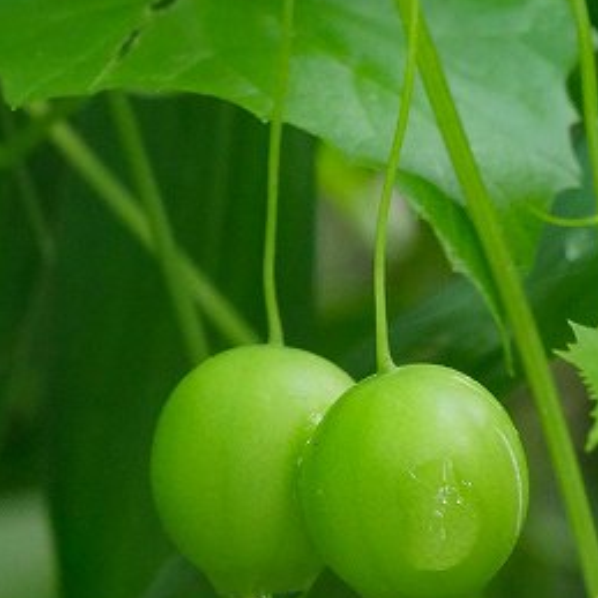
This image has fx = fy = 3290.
Longest visible extent of the pair of green fruit at <338, 481>?
Answer:
2 centimetres
Which of the lobed leaf at <326, 51> and the green round fruit at <416, 490> is at the greater distance from the camera?
Answer:
the lobed leaf
